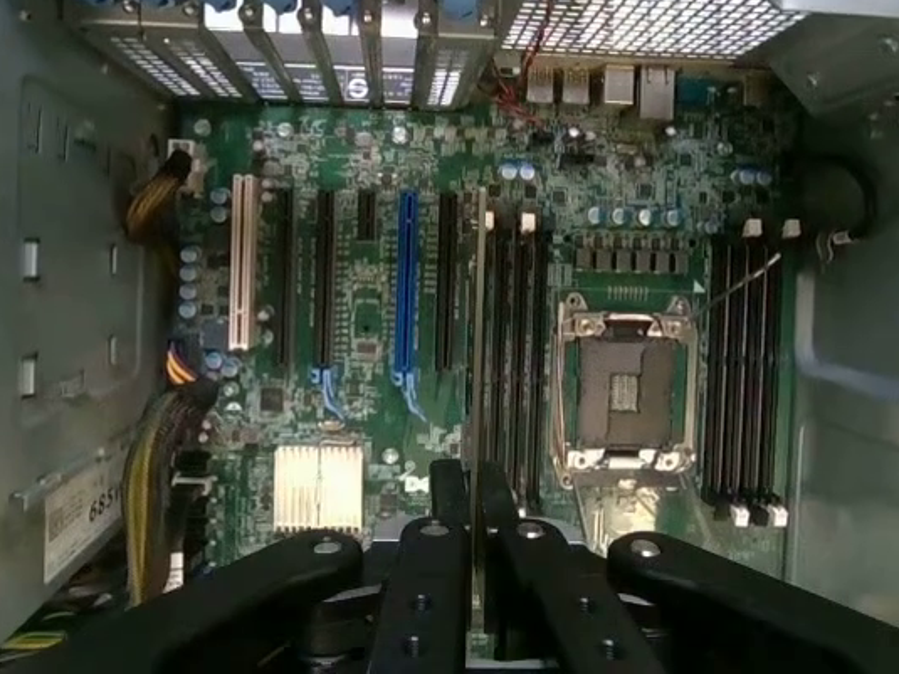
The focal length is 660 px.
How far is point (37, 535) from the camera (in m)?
0.225
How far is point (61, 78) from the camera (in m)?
0.229
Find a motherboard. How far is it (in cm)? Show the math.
Pixel: (409, 316)
Edge pixels: (176, 313), (791, 323)
Span in the image = √((791 - 176)² + (323 - 313)²) = 615 px
Physical span ≈ 31.9 cm
Depth = focal length × physical span / span in the image = 660 × 31.9 / 615 = 34.2 cm
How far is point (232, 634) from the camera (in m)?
0.083
